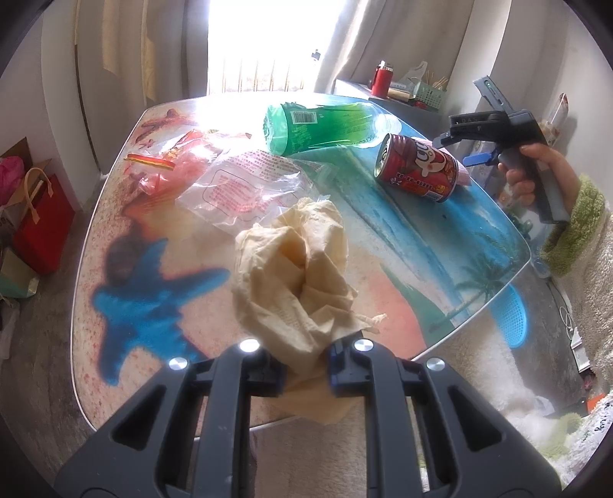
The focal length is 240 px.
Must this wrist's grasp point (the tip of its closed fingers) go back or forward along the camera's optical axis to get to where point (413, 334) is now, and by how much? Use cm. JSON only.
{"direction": "forward", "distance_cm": 2.6}

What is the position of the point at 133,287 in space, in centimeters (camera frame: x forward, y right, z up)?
(14.1, -13.3, -3.2)

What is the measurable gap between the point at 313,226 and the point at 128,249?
164mm

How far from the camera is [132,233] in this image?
0.170m

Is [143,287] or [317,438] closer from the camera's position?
[317,438]

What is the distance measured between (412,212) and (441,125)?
4.634 feet

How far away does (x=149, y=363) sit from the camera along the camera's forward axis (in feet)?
0.366

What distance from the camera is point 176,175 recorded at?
18.6cm

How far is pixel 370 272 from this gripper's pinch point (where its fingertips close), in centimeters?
7.8

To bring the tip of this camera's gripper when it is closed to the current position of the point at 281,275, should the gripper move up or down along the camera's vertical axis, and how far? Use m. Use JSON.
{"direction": "up", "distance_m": 0.022}

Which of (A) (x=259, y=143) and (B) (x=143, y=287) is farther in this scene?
(A) (x=259, y=143)

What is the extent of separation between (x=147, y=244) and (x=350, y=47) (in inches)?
52.14

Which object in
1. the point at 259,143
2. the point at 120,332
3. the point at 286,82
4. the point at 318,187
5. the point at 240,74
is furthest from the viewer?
the point at 286,82

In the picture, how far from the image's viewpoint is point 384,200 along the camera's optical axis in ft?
0.835

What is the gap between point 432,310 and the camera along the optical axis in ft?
0.568

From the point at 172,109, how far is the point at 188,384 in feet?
1.650

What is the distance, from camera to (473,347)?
0.154m

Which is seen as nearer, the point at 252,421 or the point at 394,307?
the point at 252,421

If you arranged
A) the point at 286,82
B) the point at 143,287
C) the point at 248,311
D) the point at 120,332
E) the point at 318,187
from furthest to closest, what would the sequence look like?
the point at 286,82
the point at 318,187
the point at 143,287
the point at 120,332
the point at 248,311

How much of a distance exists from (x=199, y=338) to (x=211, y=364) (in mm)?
70

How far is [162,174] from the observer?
0.178 m

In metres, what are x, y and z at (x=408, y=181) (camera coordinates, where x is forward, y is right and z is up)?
(0.242, 0.113, 0.071)

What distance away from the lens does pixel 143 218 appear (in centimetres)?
18.3

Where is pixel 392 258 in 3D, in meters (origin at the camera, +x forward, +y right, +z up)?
(0.201, 0.075, -0.013)

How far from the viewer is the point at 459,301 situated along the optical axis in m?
0.182

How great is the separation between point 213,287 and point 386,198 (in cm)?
20.4

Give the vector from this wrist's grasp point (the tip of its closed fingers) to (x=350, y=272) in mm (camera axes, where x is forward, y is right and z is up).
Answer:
(54, 34, 12)
